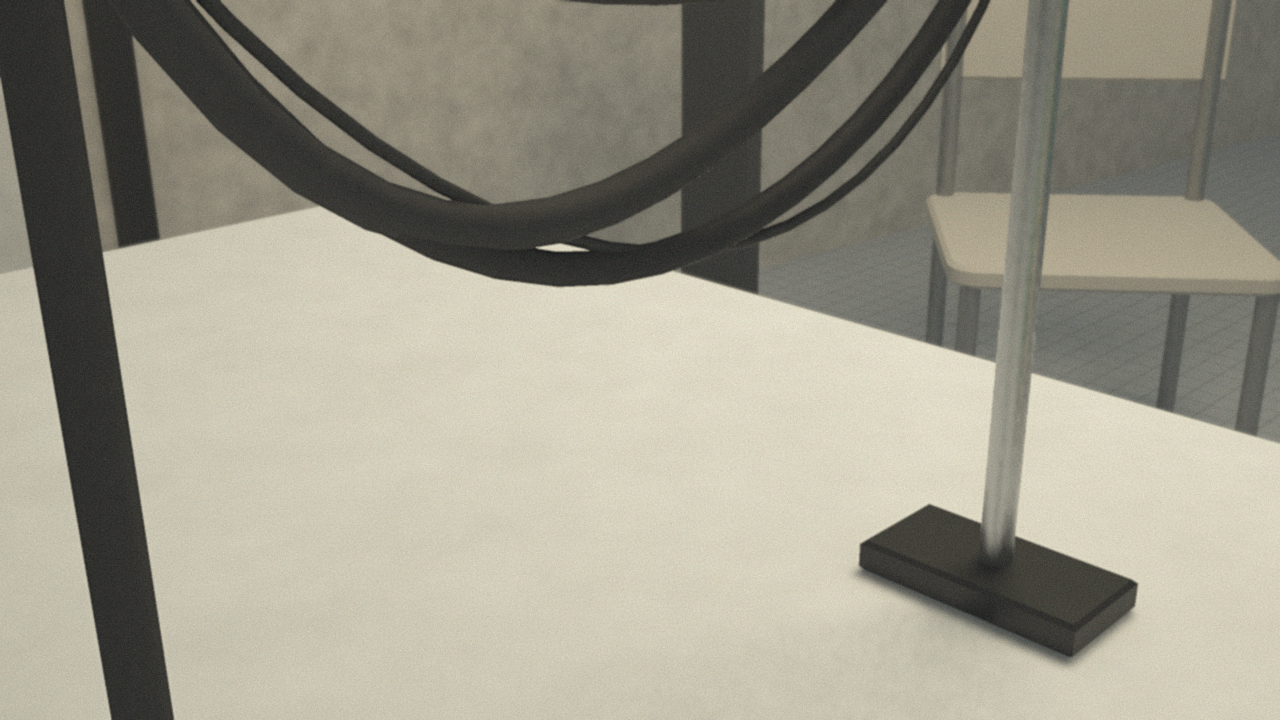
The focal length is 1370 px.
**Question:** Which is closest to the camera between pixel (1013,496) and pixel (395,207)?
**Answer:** Pixel (395,207).

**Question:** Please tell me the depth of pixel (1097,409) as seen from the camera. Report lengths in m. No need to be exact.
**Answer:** About 0.77 meters.

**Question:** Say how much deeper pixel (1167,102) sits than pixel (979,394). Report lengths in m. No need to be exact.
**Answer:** About 3.52 meters.

